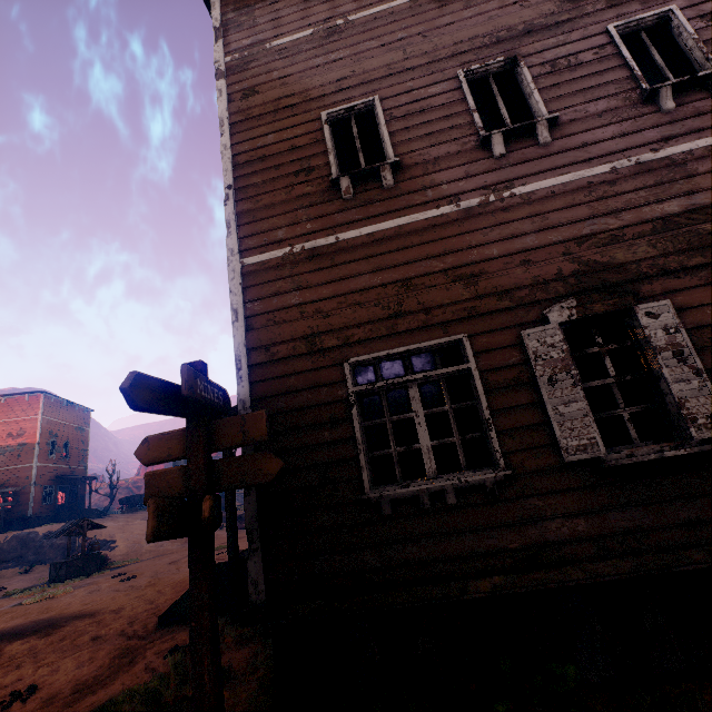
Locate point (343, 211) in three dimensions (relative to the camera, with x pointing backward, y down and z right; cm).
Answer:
(-475, -192, -17)

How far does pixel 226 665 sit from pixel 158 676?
831mm

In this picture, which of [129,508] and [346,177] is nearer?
[346,177]

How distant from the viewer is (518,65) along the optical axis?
16.0 feet

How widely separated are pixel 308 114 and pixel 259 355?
12.4 feet

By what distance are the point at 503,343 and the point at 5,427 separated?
41.1m

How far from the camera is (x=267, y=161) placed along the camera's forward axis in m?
5.22

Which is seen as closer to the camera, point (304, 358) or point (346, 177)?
point (304, 358)

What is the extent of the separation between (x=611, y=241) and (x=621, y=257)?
22cm

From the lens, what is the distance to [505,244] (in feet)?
13.8

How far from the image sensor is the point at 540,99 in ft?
15.2

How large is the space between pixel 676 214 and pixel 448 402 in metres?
3.28

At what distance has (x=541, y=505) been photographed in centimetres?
339

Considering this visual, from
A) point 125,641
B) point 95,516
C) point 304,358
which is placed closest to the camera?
point 304,358

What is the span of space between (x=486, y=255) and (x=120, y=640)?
897 cm

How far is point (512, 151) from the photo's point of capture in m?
4.55

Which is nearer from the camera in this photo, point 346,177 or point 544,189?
point 544,189

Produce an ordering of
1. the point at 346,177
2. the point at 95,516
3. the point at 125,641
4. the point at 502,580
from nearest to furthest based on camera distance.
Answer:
the point at 502,580 < the point at 346,177 < the point at 125,641 < the point at 95,516

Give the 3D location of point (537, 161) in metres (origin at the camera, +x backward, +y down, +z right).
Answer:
(-4.44, -2.42, 2.27)

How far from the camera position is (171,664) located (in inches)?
173

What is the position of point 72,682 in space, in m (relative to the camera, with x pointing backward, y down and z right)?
(-5.12, 4.70, -4.08)

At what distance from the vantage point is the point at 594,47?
15.6ft

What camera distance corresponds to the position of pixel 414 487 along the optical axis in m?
3.53
